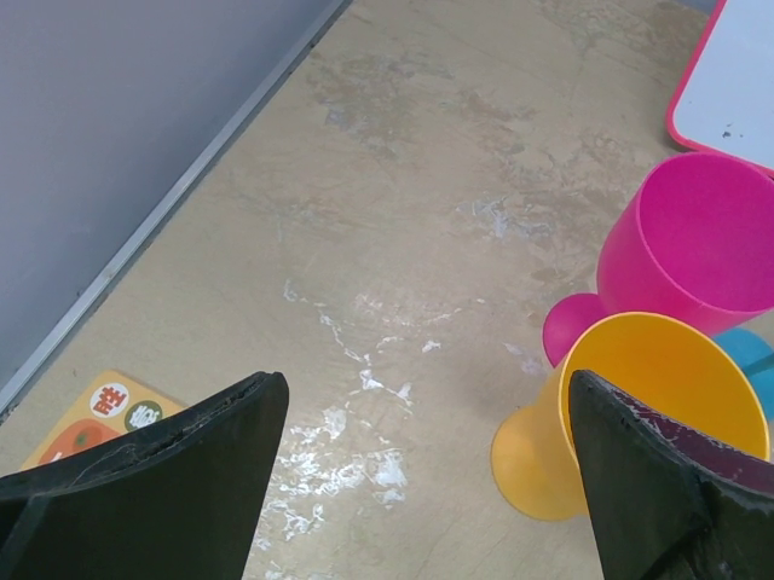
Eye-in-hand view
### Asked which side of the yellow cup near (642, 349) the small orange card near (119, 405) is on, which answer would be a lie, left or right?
right

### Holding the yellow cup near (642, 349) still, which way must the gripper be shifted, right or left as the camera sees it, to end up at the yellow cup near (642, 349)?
right

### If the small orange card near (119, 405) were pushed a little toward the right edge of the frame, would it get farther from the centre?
no

